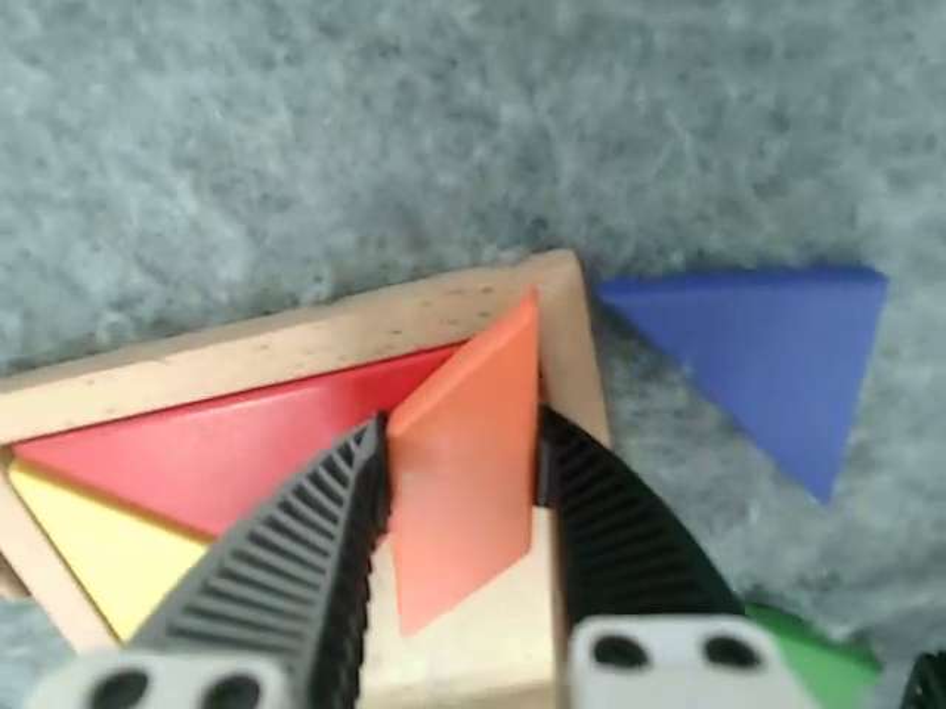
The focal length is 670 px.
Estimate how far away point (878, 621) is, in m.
0.141
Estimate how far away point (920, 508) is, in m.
0.125
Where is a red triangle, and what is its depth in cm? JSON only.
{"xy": [222, 449], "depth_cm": 12.3}
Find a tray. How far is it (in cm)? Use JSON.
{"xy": [294, 347], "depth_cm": 11.1}
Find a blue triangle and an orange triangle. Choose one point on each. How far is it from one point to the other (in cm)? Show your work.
Blue triangle: at (767, 347), depth ~ 10.5 cm
Orange triangle: at (464, 504), depth ~ 12.0 cm
Gap in the image plane ~ 5.5 cm
Depth gap = 12.0 - 10.5 = 1.5 cm
Total distance = sqrt(gap in the image plane**2 + depth gap**2) = sqrt(5.5**2 + 1.5**2) = 5.7 cm
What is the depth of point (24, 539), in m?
0.135
